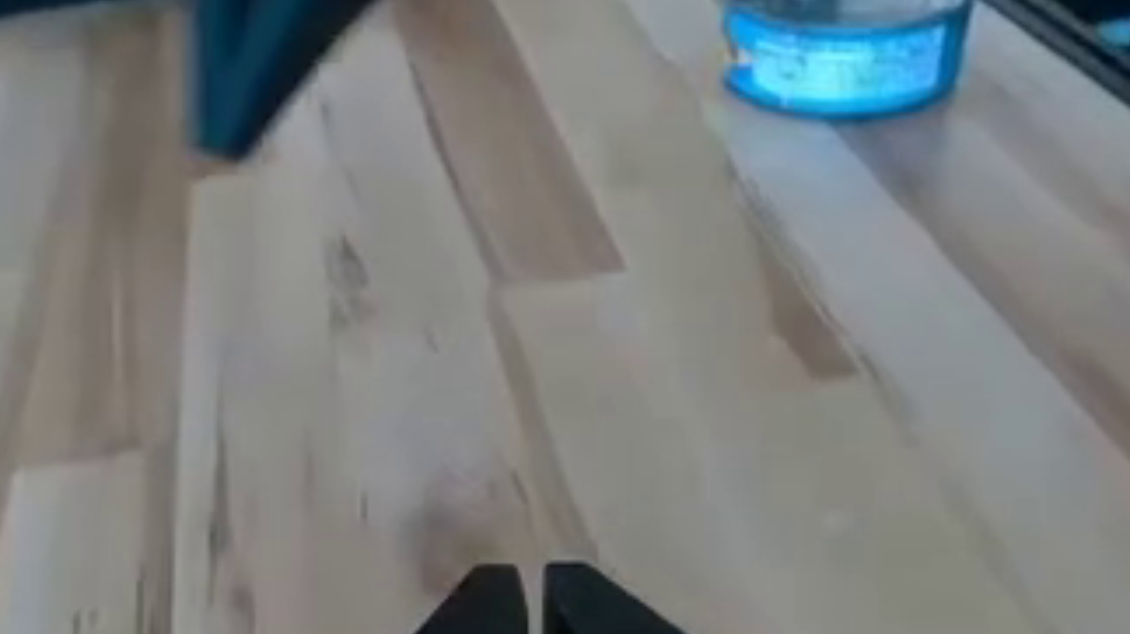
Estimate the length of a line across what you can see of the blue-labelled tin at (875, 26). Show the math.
True size: about 7.9 cm
Opposite edges: (725, 26), (967, 26)
Apparent size = 967 - 725 = 242 px
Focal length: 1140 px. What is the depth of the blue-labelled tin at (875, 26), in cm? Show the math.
Distance from the camera = focal length * true size / apparent size = 1140 * 7.9 / 242 = 37.2 cm
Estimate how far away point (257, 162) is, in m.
0.41
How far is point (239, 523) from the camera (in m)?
0.27
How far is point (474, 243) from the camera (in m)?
0.36
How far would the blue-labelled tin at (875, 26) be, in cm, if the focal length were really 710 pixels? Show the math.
Distance from the camera = focal length * true size / apparent size = 710 * 7.9 / 242 = 23.2 cm
